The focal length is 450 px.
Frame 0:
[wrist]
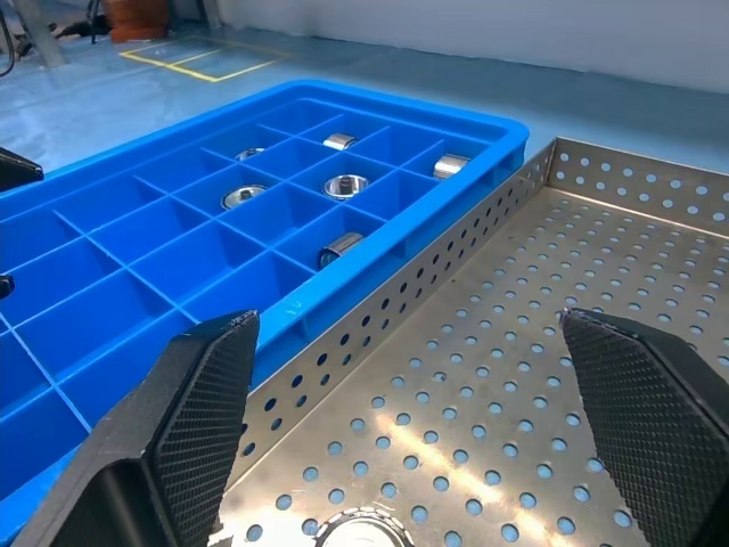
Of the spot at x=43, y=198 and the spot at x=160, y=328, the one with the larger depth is the spot at x=43, y=198.
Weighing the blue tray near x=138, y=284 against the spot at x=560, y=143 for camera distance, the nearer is the blue tray near x=138, y=284.
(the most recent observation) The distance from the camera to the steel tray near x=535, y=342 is 25.9 cm.
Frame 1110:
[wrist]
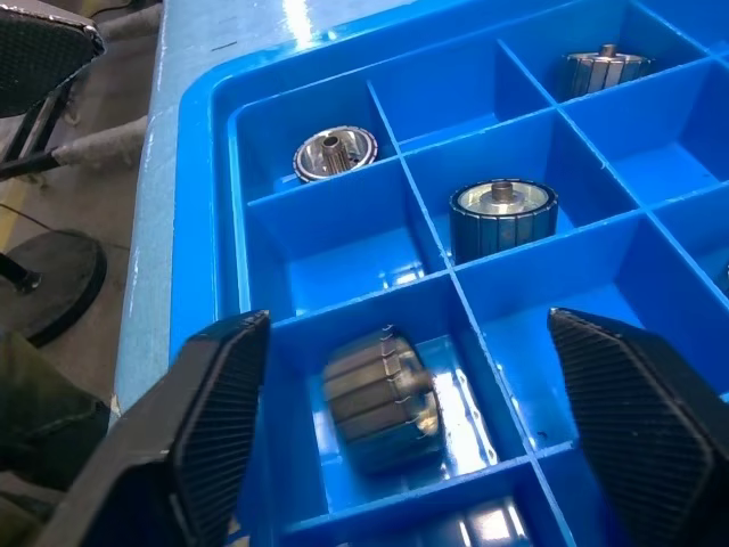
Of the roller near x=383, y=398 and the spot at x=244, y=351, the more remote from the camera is the roller near x=383, y=398.
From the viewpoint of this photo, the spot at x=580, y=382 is 9.0 cm away.
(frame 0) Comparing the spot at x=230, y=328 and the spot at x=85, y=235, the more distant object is the spot at x=85, y=235.
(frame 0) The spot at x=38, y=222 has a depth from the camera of 30.9 cm.
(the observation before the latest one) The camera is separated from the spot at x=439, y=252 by 27.2 cm.
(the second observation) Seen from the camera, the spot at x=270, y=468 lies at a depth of 9.8 cm.
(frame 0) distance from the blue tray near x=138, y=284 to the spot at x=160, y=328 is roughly 4.6 cm
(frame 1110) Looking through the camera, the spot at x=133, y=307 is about 19.7 cm away.
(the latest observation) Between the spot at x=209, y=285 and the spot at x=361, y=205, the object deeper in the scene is the spot at x=361, y=205.
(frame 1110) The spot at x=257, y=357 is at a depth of 8.9 cm.
